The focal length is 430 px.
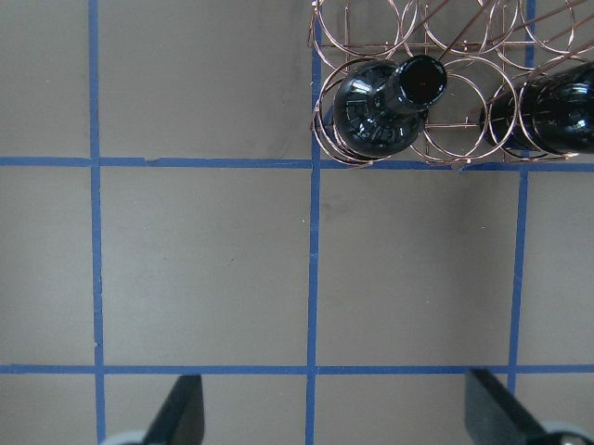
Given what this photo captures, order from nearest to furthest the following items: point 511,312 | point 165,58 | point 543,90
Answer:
point 543,90, point 165,58, point 511,312

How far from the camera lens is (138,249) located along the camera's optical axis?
483 millimetres

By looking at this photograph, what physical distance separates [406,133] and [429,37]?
0.730 feet

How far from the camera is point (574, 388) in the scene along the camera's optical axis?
0.510 metres

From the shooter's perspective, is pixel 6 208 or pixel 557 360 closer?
pixel 6 208

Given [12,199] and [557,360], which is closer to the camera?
[12,199]

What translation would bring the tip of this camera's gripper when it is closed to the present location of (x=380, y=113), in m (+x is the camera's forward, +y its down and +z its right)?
(0.131, -0.132, 0.042)

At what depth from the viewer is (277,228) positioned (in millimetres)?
485

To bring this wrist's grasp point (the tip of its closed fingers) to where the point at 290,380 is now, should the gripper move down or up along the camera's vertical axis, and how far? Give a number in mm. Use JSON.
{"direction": "down", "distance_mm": 128}

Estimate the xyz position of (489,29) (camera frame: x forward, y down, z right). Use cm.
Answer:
(46.6, -20.9, 20.4)

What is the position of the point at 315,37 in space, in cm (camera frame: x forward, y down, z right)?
(46.7, -19.9, 1.4)

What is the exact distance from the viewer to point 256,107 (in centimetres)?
47.3

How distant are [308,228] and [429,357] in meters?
0.208

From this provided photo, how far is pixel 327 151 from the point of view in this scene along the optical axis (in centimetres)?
46.6

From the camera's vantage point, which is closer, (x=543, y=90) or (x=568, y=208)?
(x=543, y=90)

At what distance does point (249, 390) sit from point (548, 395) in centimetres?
35.7

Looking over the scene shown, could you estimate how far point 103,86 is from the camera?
1.532ft

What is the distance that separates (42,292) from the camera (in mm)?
484

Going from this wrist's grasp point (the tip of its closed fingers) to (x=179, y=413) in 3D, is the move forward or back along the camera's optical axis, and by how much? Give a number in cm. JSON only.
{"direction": "back", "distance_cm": 4.2}

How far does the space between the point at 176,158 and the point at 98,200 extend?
9.9 cm

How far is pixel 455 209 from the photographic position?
488mm

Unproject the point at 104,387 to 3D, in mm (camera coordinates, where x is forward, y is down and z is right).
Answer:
(495, 195, -230)

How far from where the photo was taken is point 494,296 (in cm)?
49.8

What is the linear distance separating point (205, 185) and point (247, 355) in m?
0.201

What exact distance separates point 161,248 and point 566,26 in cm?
51.9

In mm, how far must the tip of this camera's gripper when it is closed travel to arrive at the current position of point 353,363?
361

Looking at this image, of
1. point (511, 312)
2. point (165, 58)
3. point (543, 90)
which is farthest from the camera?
point (511, 312)
